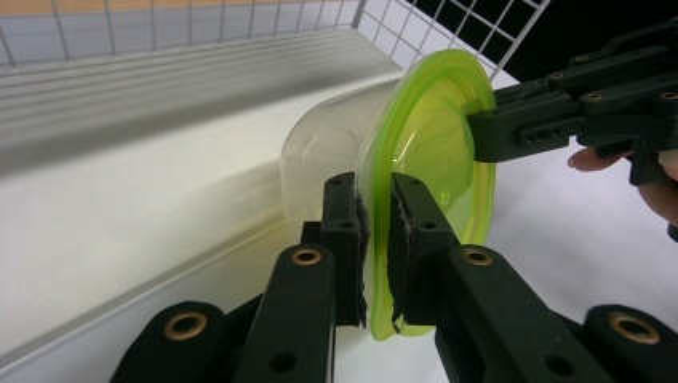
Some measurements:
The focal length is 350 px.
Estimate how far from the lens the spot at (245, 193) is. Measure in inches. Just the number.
7.4
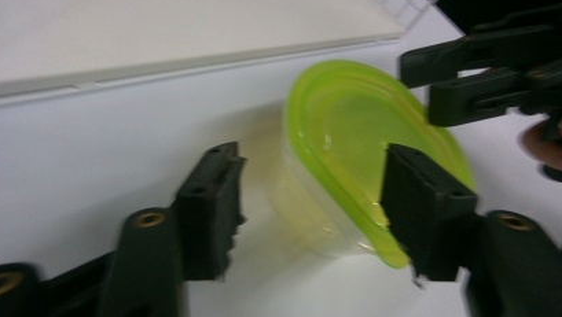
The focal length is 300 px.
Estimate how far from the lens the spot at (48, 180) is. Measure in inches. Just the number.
5.0
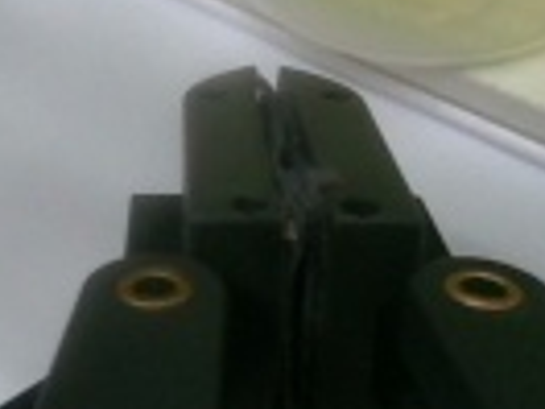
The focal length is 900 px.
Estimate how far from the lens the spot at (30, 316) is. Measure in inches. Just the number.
6.2
